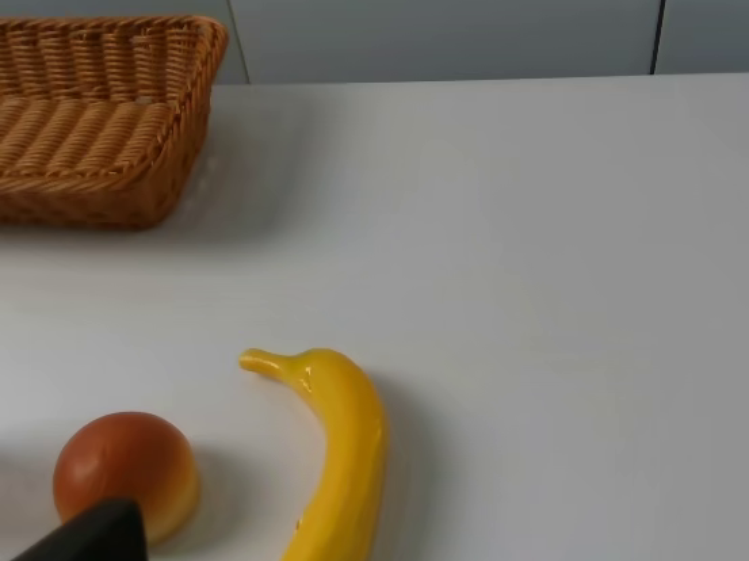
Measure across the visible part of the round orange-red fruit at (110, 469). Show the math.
True span ≈ 6.6 cm
Opposite edges: (60, 456), (199, 492)
Apparent span = sqrt((199 - 60)^2 + (492 - 456)^2) = 144 px
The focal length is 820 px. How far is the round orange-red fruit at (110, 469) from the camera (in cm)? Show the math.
Depth = focal length * true span / apparent span = 820 * 6.6 / 144 = 37.6 cm
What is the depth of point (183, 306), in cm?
51.0
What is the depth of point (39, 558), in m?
0.098
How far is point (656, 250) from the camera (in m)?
0.530
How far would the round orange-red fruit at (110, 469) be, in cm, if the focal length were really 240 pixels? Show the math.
Depth = focal length * true span / apparent span = 240 * 6.6 / 144 = 11.0 cm
